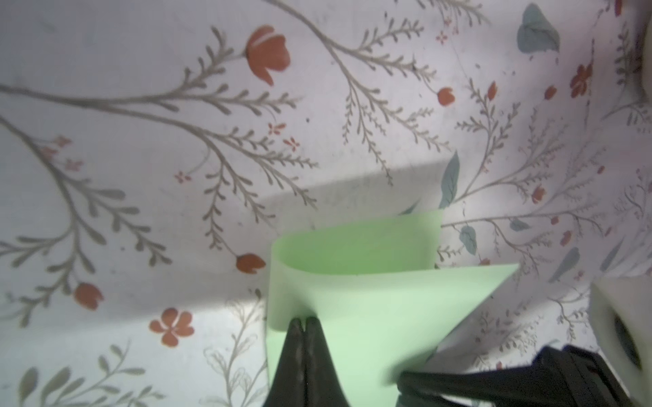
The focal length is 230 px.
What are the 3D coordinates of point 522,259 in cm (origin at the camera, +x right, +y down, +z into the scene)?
(14.7, 3.7, 15.4)

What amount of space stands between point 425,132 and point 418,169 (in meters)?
0.016

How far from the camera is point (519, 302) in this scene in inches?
6.58

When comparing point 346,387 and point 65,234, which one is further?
point 346,387

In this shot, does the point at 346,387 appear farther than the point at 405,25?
Yes

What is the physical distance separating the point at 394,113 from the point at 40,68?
4.60 inches

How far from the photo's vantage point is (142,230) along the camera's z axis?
81 millimetres

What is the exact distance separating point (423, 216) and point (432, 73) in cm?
6.3

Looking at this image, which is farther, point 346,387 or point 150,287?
point 346,387

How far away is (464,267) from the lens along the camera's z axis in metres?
0.137

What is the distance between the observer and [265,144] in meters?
0.086

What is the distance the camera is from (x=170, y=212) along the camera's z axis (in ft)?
0.271

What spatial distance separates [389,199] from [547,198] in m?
0.119

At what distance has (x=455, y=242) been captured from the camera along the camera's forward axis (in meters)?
0.130

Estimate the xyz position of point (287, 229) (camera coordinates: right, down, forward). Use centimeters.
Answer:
(-0.8, 1.1, 9.8)

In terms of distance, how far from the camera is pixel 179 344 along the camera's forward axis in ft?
0.319

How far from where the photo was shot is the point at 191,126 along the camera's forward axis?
7.7cm
